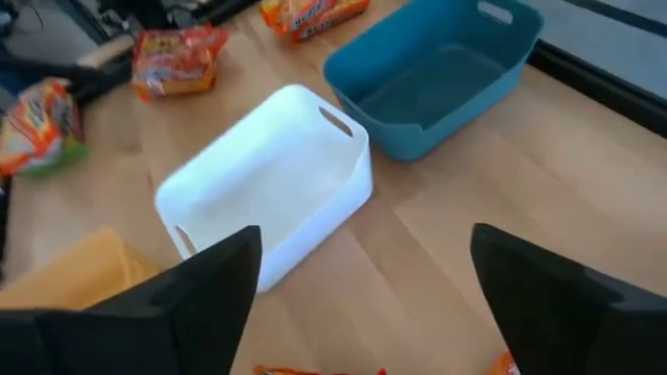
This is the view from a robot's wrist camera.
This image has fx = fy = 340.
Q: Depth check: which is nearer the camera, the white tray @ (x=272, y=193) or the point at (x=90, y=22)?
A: the white tray @ (x=272, y=193)
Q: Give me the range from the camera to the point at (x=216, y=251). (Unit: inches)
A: 3.4 in
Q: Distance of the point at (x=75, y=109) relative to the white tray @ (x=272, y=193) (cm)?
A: 45.4 cm
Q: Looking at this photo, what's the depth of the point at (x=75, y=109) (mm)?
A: 598 mm
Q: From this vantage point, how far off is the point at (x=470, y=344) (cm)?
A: 27.2 cm
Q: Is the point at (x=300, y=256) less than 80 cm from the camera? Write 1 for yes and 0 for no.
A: 1
